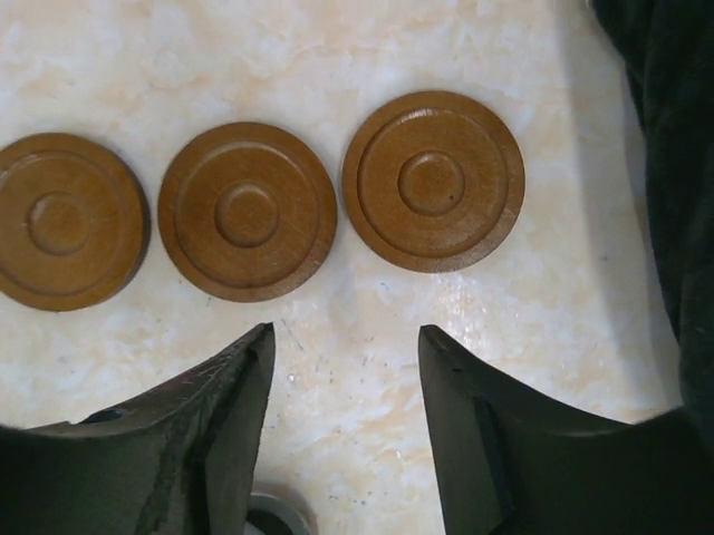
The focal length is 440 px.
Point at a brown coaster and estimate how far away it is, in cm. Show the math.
Position in the image: (435, 177)
Opposite edges: (343, 181), (523, 181)
Apparent size = 523 − 343 = 180 px
Physical size ≈ 10.8 cm
Distance = focal length × physical size ÷ apparent size = 440 × 10.8 ÷ 180 = 26.4 cm
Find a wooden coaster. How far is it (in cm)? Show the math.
Position in the image: (73, 203)
Opposite edges: (74, 136), (74, 309)
Apparent size = 309 − 136 = 173 px
Physical size ≈ 10.6 cm
Distance = focal length × physical size ÷ apparent size = 440 × 10.6 ÷ 173 = 27.0 cm
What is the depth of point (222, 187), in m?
0.266
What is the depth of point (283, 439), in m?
0.280
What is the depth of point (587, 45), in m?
0.267
